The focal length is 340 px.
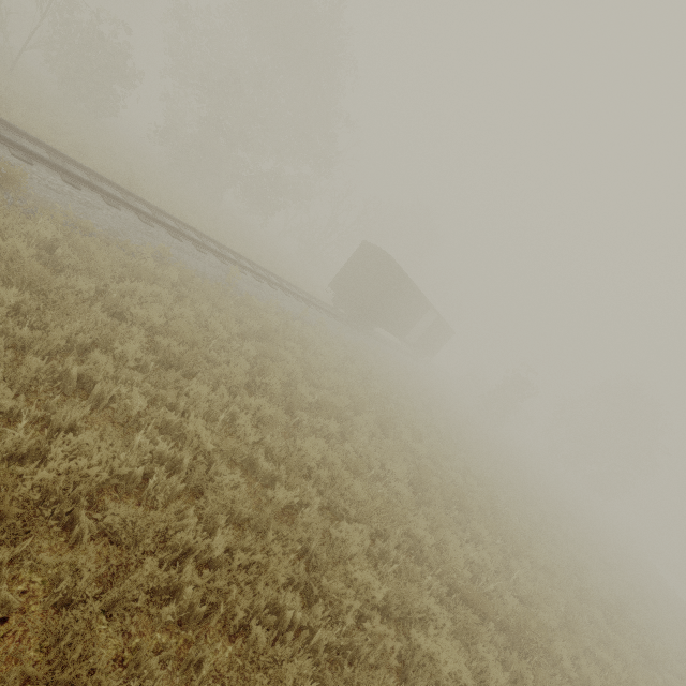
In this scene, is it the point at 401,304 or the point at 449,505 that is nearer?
the point at 449,505

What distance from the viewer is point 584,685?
6.75 meters

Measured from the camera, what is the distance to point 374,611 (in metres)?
4.50

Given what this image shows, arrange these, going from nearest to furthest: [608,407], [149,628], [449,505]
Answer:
[149,628] < [449,505] < [608,407]

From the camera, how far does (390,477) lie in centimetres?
856

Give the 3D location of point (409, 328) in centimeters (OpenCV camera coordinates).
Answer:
(529, -114, 2708)

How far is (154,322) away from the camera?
6309 mm

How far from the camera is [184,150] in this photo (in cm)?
2616

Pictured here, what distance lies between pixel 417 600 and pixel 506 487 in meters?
13.0

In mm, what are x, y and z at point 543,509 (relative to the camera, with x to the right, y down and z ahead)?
(10281, 8527, 17547)

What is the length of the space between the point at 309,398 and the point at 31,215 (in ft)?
21.7

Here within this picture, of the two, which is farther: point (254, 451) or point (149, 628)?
point (254, 451)

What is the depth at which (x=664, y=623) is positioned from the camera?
1407 centimetres

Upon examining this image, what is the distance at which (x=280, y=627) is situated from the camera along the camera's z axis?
146 inches

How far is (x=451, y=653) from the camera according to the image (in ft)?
13.8

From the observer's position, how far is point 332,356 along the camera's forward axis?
13258mm

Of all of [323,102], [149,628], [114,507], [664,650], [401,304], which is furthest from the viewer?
[323,102]

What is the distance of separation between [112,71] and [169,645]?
90.3ft

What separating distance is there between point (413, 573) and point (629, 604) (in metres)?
14.5

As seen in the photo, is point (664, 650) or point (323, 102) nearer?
point (664, 650)

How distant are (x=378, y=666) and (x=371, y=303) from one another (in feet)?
57.9
